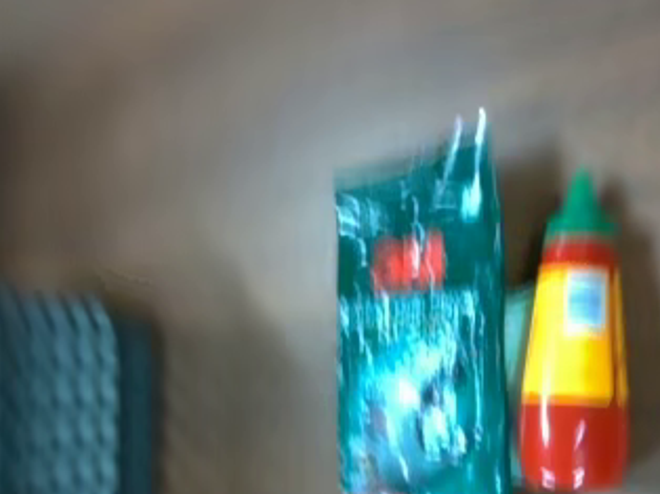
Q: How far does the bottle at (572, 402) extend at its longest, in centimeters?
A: Around 18.0 centimeters
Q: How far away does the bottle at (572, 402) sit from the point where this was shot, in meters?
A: Around 0.364 meters
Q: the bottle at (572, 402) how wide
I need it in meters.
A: Around 0.051 meters
